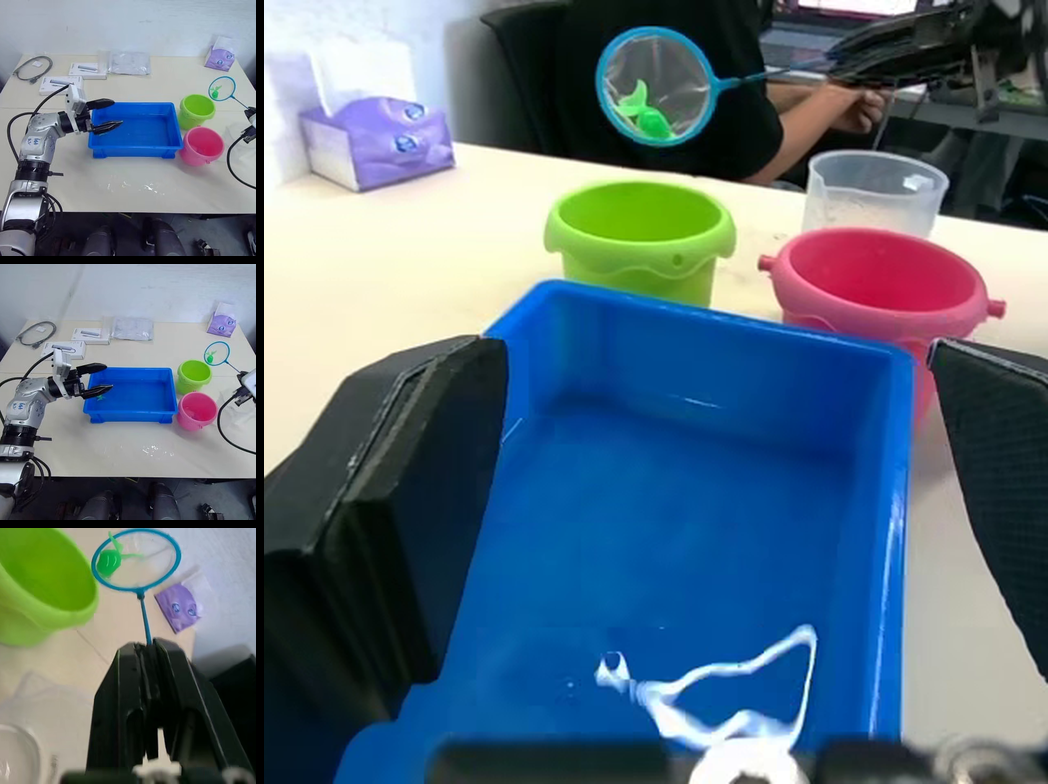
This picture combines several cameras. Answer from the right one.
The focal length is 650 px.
Relative to the camera, is the surface at (646, 527) farther off than the surface at (770, 731)? (yes/no) Yes
Please tell me the depth of the surface at (661, 271) as seen from the camera. Round it. It's 14 inches away.
Guess how far the surface at (397, 672) is from the lens. Round it. Roughly 3 inches from the viewpoint.
